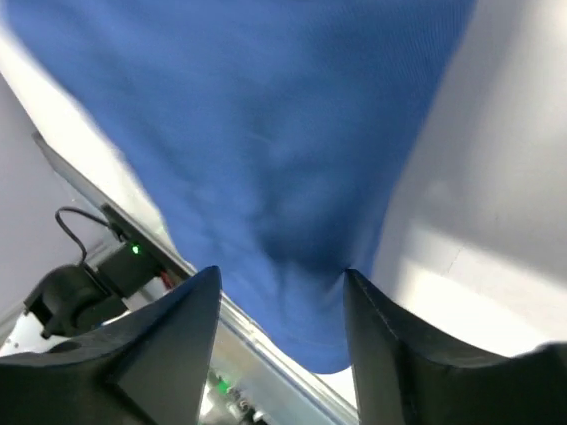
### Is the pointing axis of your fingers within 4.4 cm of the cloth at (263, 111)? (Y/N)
N

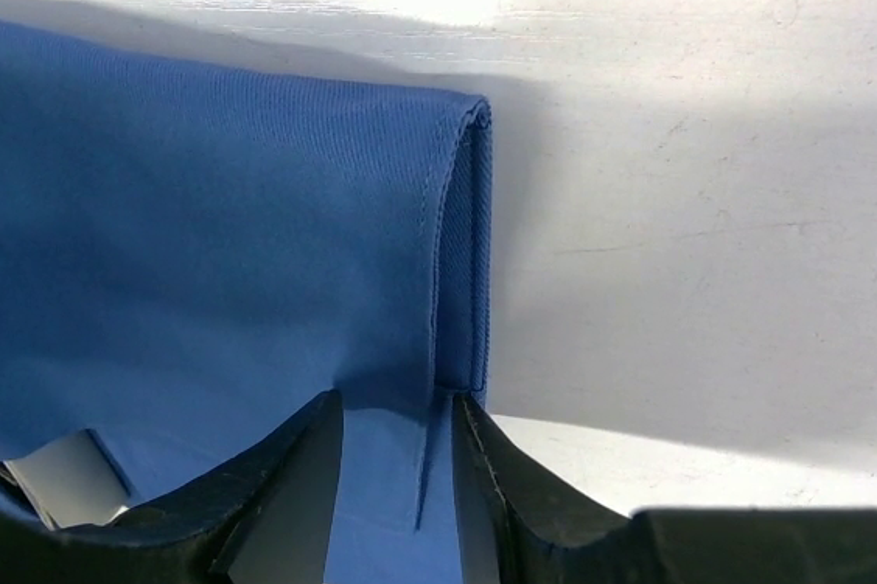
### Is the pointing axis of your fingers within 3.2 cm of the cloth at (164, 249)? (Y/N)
N

